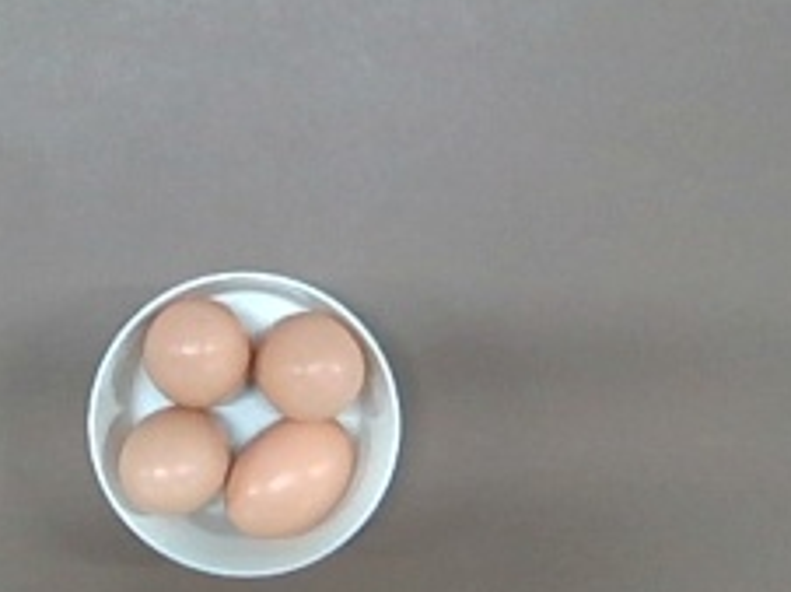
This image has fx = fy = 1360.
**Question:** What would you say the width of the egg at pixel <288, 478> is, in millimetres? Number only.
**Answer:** 39

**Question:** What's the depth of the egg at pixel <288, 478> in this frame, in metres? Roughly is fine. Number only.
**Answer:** 0.51

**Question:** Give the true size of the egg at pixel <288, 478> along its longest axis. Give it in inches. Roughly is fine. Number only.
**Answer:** 2

